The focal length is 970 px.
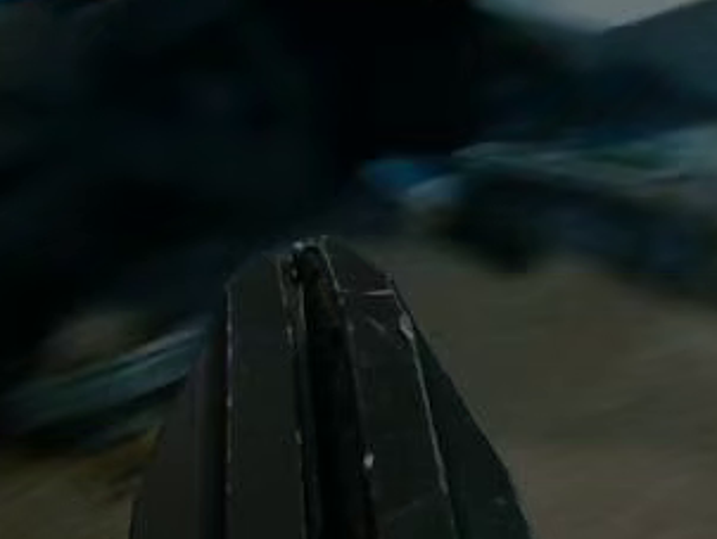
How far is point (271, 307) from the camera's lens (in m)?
0.09

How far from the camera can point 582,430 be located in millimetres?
256

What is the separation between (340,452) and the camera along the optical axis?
79mm

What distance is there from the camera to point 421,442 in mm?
77

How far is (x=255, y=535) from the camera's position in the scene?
0.07m

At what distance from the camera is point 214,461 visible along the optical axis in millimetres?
78

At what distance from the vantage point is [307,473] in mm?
78

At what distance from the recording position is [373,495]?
73 millimetres

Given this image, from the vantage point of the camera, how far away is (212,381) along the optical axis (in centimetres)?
8.6
